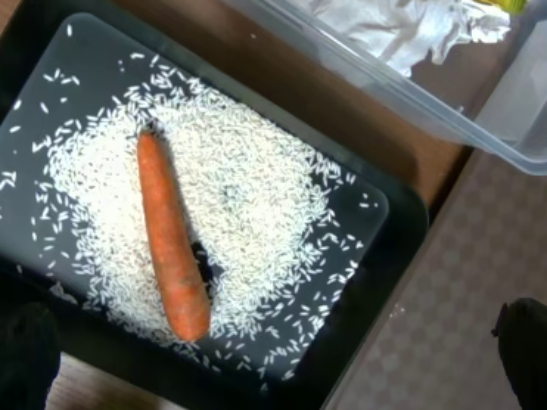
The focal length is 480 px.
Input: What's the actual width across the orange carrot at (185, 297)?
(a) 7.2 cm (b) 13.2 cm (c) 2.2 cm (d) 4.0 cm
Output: (c) 2.2 cm
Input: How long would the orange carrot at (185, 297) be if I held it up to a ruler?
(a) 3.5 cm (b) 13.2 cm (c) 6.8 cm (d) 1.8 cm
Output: (b) 13.2 cm
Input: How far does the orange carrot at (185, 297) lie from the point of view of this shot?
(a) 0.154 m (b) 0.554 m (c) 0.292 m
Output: (c) 0.292 m
